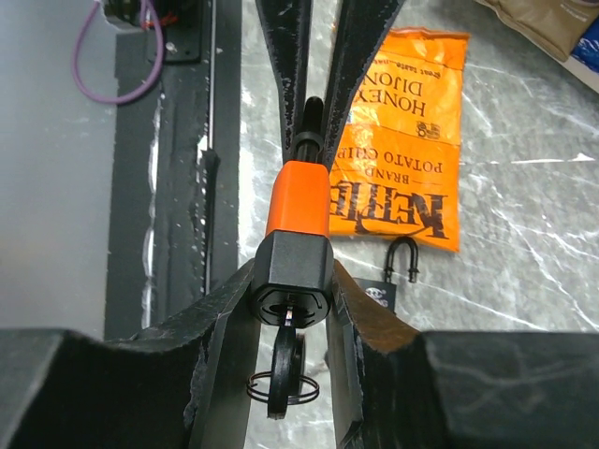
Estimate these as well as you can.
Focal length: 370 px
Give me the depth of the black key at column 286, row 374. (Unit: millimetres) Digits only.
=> 96
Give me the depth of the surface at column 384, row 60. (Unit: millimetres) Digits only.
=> 433
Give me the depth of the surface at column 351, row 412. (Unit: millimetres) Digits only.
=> 61
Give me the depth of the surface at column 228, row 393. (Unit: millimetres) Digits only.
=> 80
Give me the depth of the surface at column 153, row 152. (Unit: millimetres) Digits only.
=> 456
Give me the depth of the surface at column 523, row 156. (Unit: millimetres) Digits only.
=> 442
